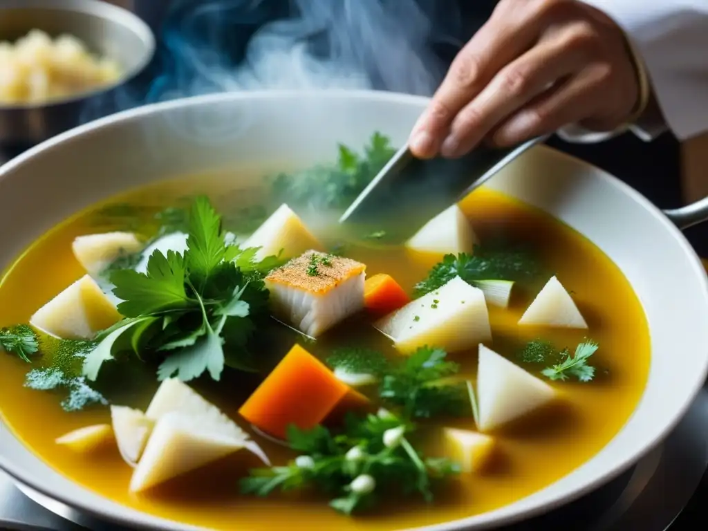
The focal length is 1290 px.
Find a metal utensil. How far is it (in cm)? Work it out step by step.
Location: (424, 187)
Endpoints: (339, 222), (546, 138)
Apparent span = sqrt((546 - 339)**2 + (222 - 138)**2) = 223 px
Physical span ~ 10.5 cm
Depth = focal length * physical span / apparent span = 1290 * 10.5 / 223 = 60.7 cm
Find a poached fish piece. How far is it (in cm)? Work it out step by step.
Location: (317, 291)
Endpoints: (270, 300), (363, 282)
Apparent span = sqrt((363 - 270)**2 + (300 - 282)**2) = 95 px
Physical span ~ 3.8 cm
Depth = focal length * physical span / apparent span = 1290 * 3.8 / 95 = 51.6 cm
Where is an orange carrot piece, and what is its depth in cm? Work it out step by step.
Location: (294, 394)
Endpoints: (247, 420), (332, 373)
Apparent span = sqrt((332 - 247)**2 + (420 - 373)**2) = 97 px
Physical span ~ 3.6 cm
Depth = focal length * physical span / apparent span = 1290 * 3.6 / 97 = 47.9 cm
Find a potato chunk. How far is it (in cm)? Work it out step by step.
Location: (440, 319)
Endpoints: (379, 329), (487, 310)
Apparent span = sqrt((487 - 379)**2 + (329 - 310)**2) = 110 px
Physical span ~ 4.4 cm
Depth = focal length * physical span / apparent span = 1290 * 4.4 / 110 = 51.6 cm
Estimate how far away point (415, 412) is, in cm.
48.1
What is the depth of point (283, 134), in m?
0.67
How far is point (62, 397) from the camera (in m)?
0.49
